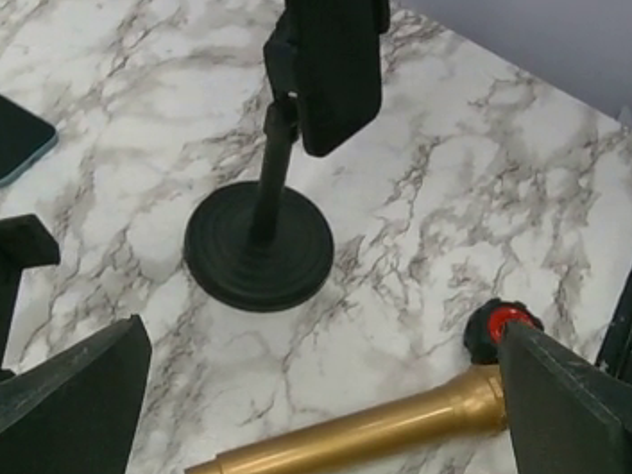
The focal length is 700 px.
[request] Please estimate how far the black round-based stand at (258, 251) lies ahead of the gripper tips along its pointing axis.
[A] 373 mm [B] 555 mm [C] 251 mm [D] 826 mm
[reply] C
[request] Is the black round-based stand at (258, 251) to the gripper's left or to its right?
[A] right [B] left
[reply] B
